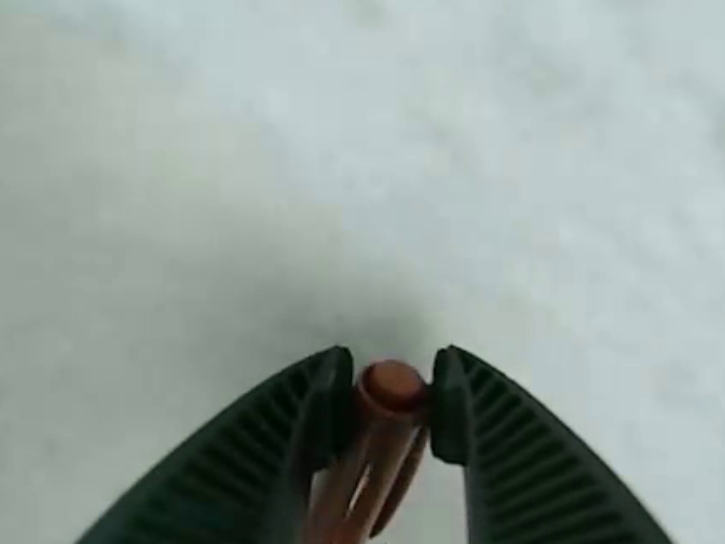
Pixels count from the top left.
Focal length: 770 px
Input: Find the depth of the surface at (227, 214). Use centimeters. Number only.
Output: 12.9
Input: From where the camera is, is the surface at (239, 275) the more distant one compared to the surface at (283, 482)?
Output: Yes.
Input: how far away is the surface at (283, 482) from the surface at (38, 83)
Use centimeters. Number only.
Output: 7.2
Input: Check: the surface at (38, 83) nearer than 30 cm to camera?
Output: Yes.
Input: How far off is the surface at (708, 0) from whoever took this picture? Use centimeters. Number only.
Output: 11.2
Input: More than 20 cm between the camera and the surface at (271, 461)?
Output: No.
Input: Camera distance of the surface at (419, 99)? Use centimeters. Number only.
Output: 12.2
